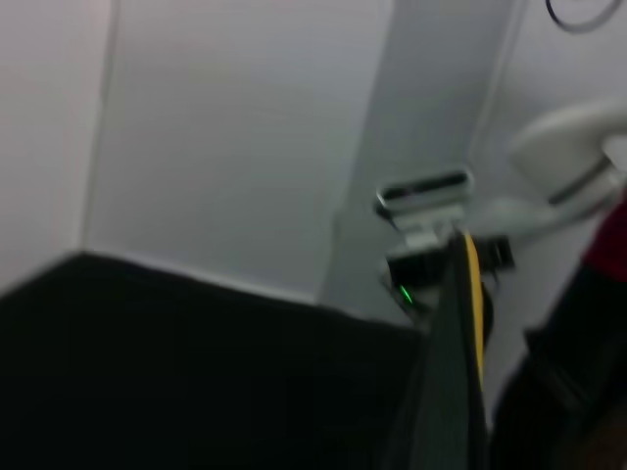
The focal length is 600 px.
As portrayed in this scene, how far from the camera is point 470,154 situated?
964 millimetres

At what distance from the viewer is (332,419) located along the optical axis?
2.297ft

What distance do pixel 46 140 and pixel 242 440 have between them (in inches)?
19.34

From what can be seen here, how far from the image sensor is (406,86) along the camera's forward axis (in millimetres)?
931

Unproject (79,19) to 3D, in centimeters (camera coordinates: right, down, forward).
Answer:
(-30.9, -29.8, 82.1)

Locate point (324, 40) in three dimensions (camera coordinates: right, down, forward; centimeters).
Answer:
(2.7, -29.5, 89.6)

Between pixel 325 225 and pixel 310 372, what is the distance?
0.27 meters

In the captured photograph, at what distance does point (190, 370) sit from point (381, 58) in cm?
53.8

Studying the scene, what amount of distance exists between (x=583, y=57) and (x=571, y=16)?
0.213ft

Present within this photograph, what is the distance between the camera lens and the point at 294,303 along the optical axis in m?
0.99

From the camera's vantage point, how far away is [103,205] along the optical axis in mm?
986

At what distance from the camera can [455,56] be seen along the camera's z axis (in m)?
0.93

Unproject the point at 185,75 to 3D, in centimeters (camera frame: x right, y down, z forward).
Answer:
(-18.7, -24.9, 92.3)

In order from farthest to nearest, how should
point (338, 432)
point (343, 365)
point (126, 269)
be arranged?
point (126, 269), point (343, 365), point (338, 432)

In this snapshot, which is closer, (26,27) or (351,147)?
(26,27)

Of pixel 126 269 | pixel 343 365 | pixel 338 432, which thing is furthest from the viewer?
pixel 126 269

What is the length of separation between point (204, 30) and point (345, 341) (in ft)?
1.68

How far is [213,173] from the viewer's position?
959 mm

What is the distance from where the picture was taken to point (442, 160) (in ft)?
3.15

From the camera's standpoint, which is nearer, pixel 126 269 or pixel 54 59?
pixel 54 59

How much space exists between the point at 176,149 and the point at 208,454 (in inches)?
20.32

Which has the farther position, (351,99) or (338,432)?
(351,99)

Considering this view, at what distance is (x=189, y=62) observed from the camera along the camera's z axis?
0.92m
